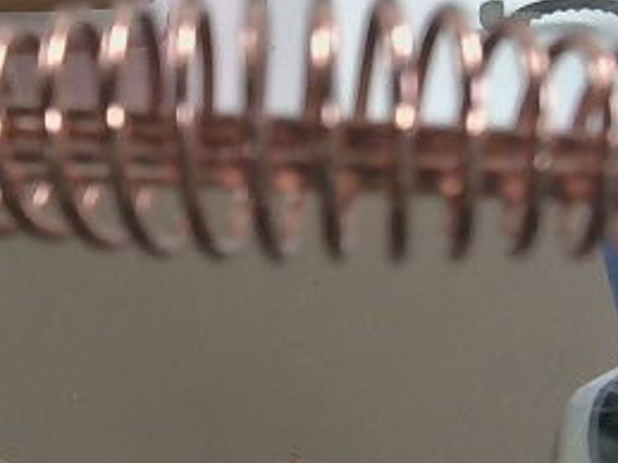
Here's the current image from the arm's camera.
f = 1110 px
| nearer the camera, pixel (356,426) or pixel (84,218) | pixel (84,218) |
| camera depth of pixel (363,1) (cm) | 78.1 |
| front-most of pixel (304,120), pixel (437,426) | pixel (304,120) |
